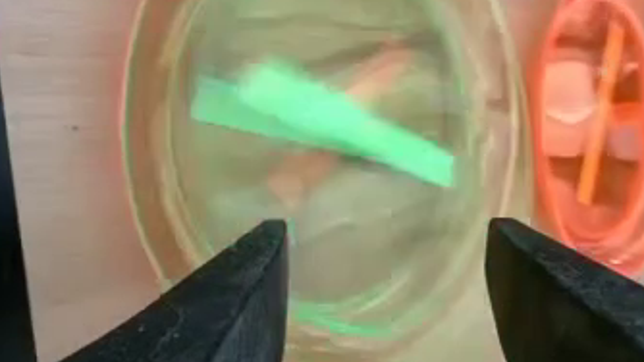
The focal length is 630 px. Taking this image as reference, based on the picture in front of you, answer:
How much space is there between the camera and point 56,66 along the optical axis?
0.477 ft

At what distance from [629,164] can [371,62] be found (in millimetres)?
177

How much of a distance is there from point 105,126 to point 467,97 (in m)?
0.13

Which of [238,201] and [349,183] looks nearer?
[238,201]

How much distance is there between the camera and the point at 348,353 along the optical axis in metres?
0.20

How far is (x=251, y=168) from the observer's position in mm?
173

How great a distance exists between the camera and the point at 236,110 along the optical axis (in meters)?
0.17

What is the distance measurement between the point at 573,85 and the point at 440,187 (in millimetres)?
91

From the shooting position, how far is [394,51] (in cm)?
20.2

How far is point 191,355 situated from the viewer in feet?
0.21

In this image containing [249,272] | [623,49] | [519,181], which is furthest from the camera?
[623,49]

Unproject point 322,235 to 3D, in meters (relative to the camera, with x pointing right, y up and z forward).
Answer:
(0.000, -0.017, 0.193)

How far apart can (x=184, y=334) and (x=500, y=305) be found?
0.176 ft

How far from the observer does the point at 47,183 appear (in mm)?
147

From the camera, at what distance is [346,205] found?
0.648 ft

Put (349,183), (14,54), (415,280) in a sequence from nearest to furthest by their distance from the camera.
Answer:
(14,54) < (349,183) < (415,280)

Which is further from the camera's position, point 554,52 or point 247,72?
point 554,52

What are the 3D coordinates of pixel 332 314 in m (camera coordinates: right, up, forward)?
(0.003, -0.041, 0.195)

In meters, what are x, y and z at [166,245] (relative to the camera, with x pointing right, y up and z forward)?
(-0.040, -0.016, 0.164)

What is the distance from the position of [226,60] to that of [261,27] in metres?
0.01

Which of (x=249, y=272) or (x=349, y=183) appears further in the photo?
(x=349, y=183)

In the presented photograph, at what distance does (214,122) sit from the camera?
0.17 m

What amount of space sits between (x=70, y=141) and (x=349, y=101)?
82 millimetres
